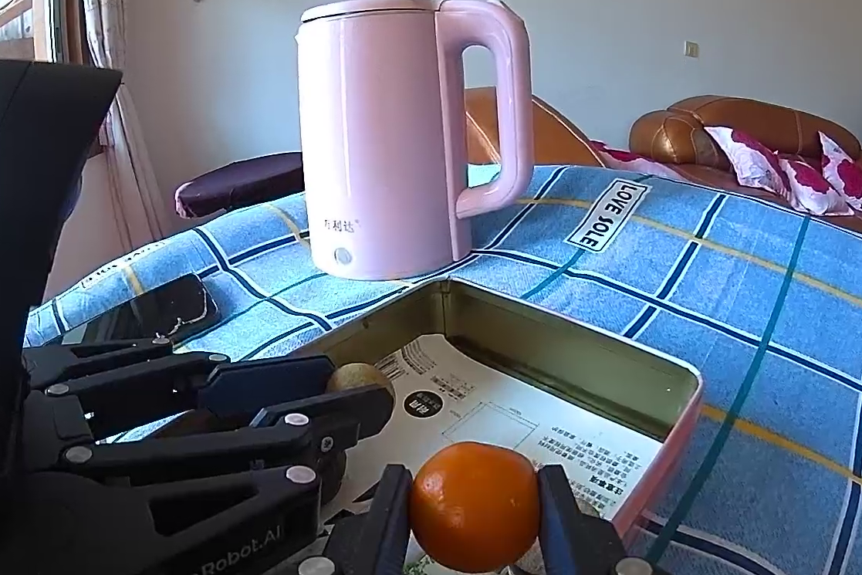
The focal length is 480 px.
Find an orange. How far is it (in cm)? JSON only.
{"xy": [476, 506], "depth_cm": 10.1}
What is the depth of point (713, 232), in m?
0.328
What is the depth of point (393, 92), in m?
0.288
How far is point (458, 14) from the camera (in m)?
0.265
